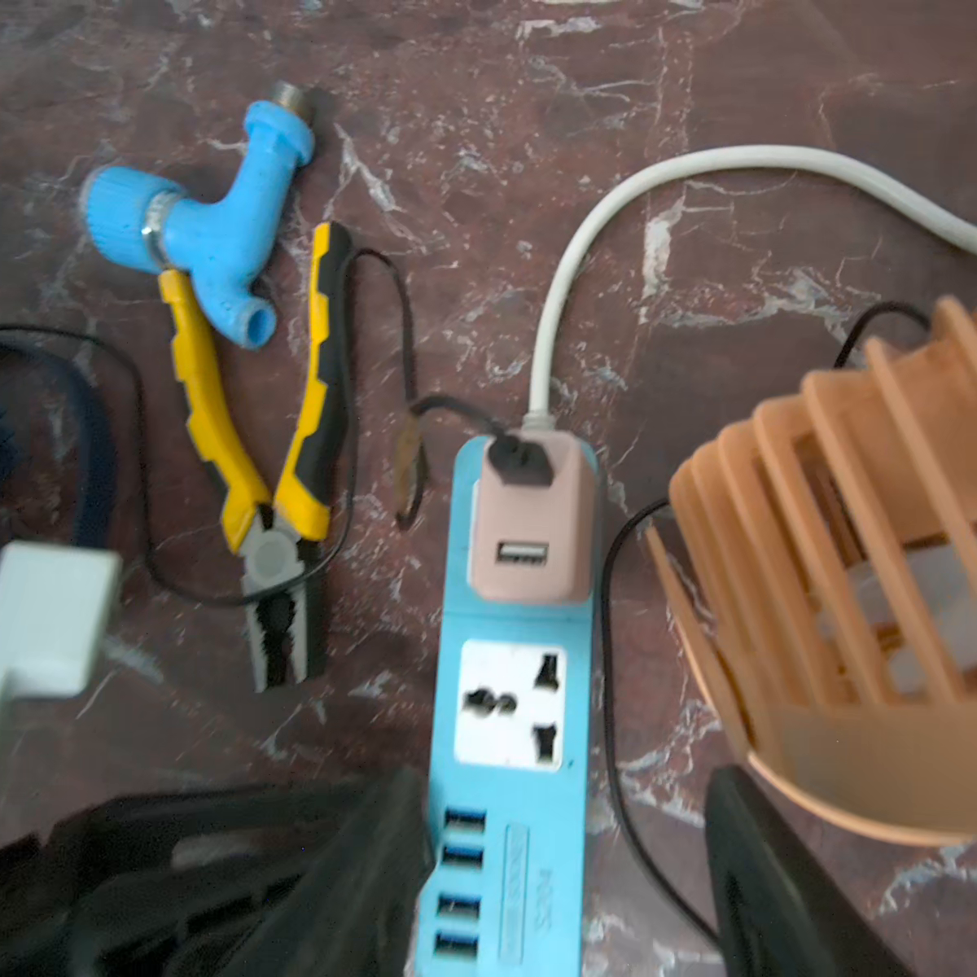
Were the two exactly the same model, which would appear tinier in this gripper's view, the pink adapter near <532, 516> or the pliers near <273, 559>?
the pliers
Sorting the blue power strip near <449, 717> and the pliers near <273, 559> by pixel row counted from the top, largest first, which ends up first in the list: the blue power strip near <449, 717> or the pliers near <273, 559>?
the blue power strip
If they were matching objects, which would take up more pixels in this wrist-camera shot, the pliers near <273, 559> or the pink adapter near <532, 516>?
the pink adapter
Would sliding the pink adapter near <532, 516> a little rightward in the image bring it nearer to the pliers near <273, 559>?
no
Which side edge of the image is the pliers near <273, 559> not close to, right or left?
right
